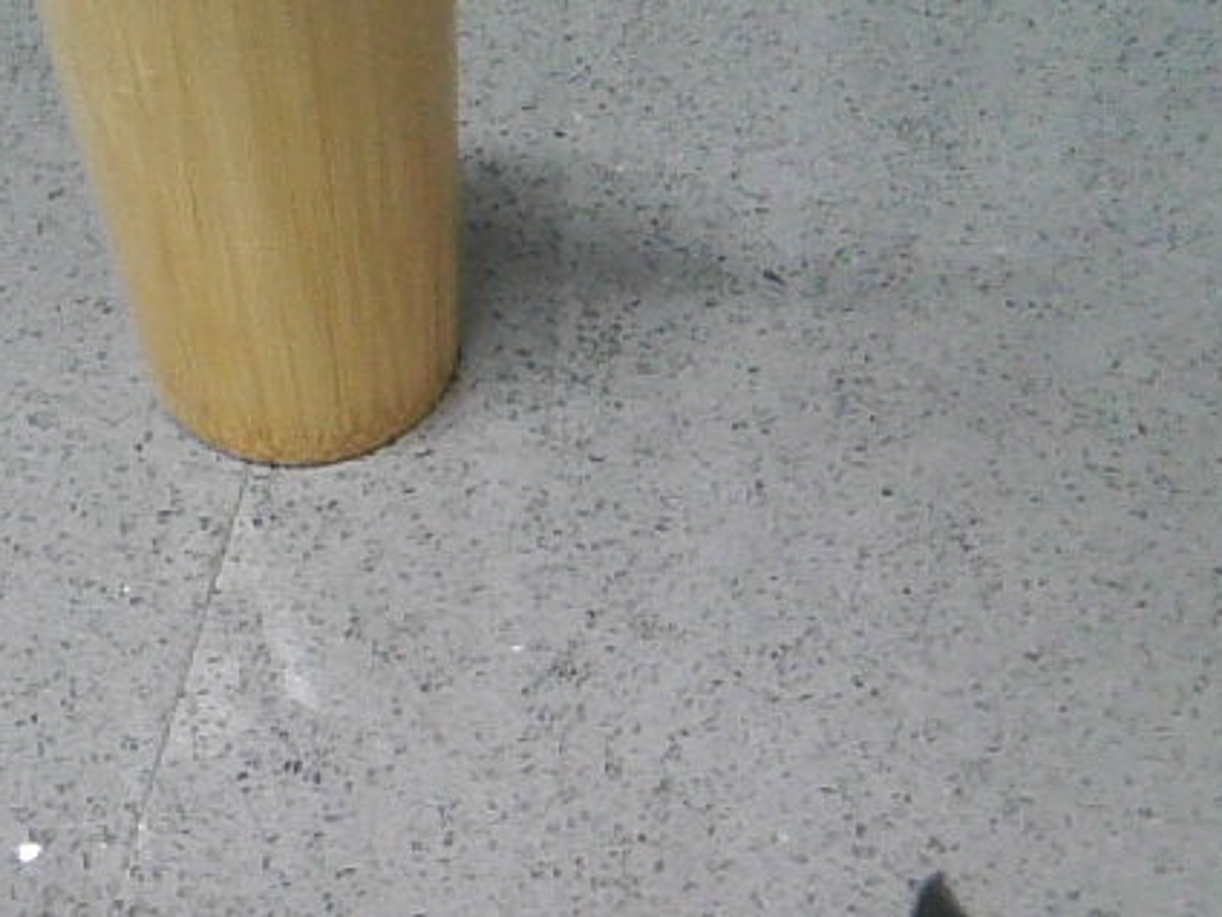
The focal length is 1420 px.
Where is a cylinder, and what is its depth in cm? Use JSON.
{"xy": [272, 142], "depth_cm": 26.6}
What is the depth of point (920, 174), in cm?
40.1
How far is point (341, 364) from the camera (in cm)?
32.1
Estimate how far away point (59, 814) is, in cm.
30.1
